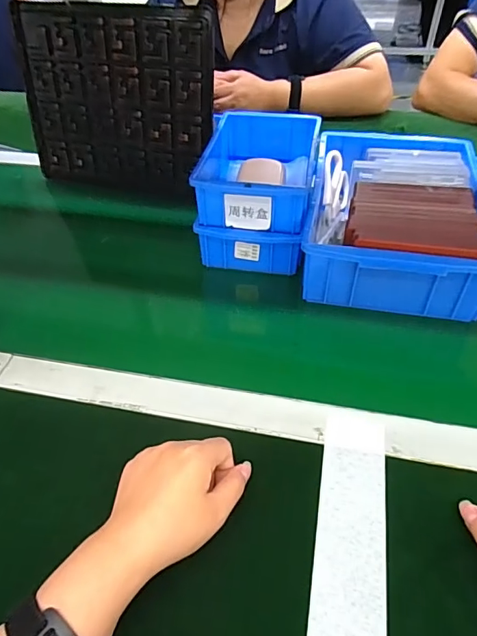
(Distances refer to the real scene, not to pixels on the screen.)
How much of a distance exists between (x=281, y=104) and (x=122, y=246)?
1.359 ft

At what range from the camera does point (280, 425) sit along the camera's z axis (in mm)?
417

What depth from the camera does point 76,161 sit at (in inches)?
29.07

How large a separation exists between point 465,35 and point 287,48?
0.343 metres

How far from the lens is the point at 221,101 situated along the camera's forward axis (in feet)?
2.846

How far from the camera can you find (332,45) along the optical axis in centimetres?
87.4

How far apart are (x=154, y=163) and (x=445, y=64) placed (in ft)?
1.997

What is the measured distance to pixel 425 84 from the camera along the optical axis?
35.68 inches

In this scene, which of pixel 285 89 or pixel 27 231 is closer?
pixel 285 89

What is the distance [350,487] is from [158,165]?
54.1cm

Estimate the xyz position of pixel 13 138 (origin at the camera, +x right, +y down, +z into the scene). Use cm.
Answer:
(-50.9, -40.5, 101.8)

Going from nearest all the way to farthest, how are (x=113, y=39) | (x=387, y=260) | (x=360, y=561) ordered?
1. (x=360, y=561)
2. (x=387, y=260)
3. (x=113, y=39)

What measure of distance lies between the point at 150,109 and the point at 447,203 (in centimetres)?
42.2

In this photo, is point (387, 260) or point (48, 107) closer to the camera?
point (387, 260)

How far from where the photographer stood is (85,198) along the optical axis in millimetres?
794

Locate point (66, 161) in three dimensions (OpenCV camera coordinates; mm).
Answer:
(-284, -257, 745)

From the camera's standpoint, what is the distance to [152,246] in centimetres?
91.0

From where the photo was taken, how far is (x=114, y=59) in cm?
63.2

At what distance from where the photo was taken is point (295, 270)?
56.9 centimetres

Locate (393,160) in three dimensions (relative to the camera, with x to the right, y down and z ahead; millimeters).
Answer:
(206, -210, 615)

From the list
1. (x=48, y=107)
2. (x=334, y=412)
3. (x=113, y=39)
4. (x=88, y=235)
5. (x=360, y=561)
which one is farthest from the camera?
(x=88, y=235)

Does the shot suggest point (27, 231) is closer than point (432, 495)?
No

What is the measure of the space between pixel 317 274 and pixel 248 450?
0.213m
